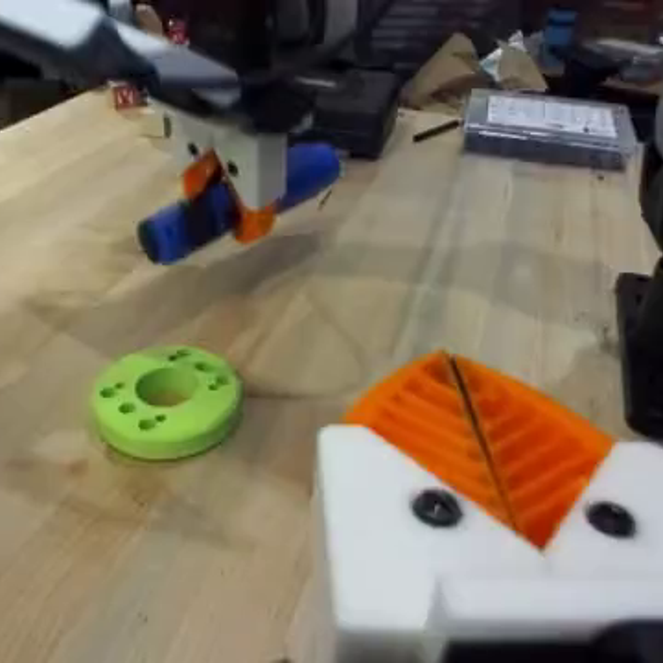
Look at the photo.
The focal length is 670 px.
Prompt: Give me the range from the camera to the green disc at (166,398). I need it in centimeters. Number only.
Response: 41.9

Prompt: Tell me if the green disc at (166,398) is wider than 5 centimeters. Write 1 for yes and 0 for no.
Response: 1

